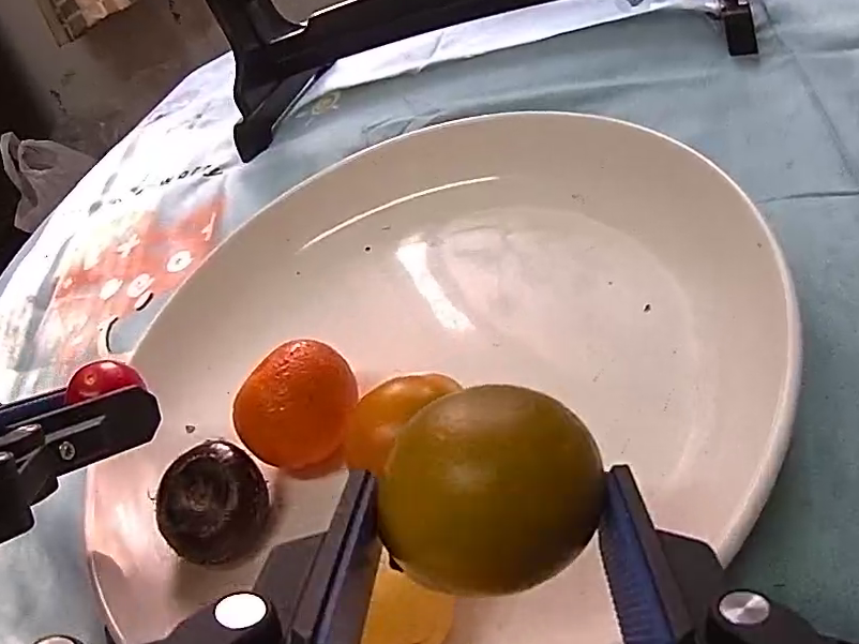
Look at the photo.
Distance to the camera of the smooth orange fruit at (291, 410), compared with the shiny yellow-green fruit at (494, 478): farther.
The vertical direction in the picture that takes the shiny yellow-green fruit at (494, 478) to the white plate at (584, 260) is up.
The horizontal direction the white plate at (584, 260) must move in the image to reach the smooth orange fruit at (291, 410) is left.
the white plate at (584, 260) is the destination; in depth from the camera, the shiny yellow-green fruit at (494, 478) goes farther
